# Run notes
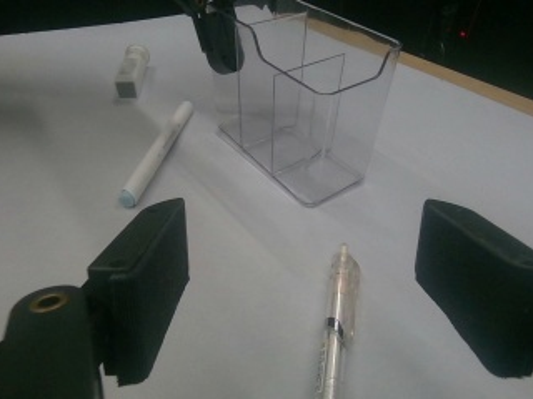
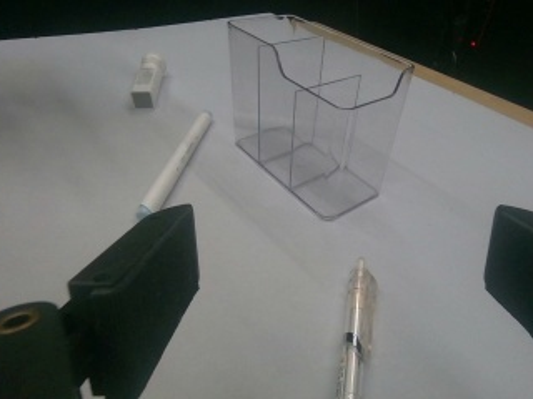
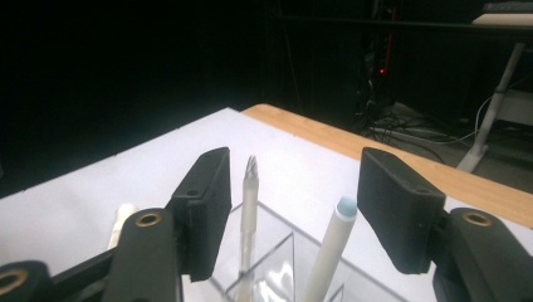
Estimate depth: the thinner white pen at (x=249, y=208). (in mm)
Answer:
198 millimeters.
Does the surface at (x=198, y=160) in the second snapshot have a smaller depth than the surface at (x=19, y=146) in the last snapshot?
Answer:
Yes.
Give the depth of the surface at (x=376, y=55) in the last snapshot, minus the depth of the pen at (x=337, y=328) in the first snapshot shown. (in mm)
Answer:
1657 millimeters.
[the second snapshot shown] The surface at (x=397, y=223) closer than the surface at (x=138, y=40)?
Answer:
Yes.
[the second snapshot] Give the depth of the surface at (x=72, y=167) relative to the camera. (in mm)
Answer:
295 millimeters.
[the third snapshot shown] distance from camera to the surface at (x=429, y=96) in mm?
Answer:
1659 millimeters.
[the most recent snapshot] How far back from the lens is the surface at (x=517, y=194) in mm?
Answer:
354 millimeters.
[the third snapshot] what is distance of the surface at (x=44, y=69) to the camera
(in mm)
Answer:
569 millimeters.
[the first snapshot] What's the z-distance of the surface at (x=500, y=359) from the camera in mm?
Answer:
73 millimeters.
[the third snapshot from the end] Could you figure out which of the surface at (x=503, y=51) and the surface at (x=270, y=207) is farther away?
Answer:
The surface at (x=503, y=51).
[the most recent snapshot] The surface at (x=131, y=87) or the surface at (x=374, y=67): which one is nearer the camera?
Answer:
The surface at (x=131, y=87).
